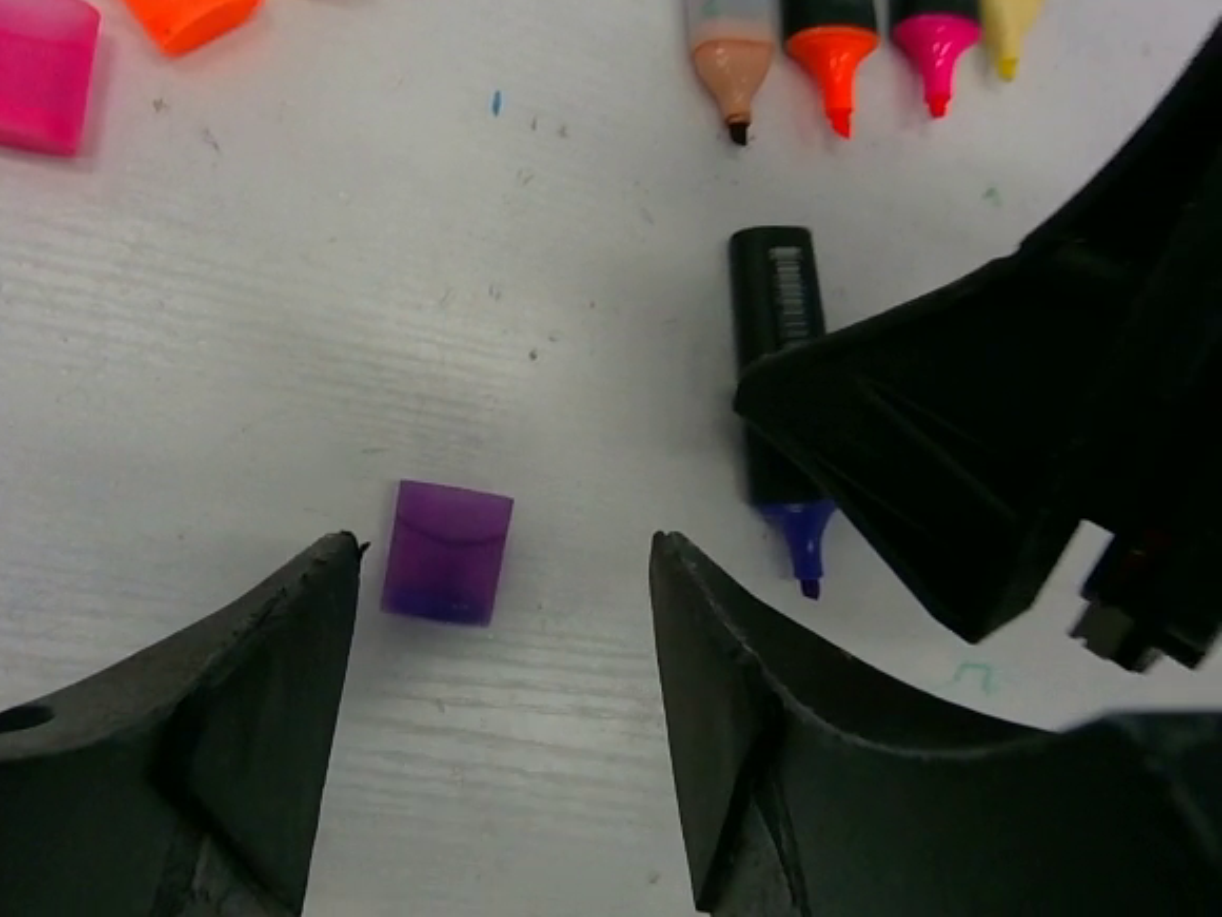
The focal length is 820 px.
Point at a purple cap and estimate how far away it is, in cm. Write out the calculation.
Location: (447, 547)
Endpoints: (435, 618), (457, 487)
Span in pixels = √((457 − 435)² + (618 − 487)²) = 133 px
Real span ≈ 3.0 cm
Depth = focal length × real span ÷ span in pixels = 820 × 3.0 ÷ 133 = 18.5 cm
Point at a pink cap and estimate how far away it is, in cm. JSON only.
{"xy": [22, 41], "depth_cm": 16.3}
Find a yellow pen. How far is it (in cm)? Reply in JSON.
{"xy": [1003, 22], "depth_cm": 24.4}
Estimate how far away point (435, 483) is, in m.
0.20
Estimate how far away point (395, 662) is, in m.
0.19
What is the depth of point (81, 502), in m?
0.17
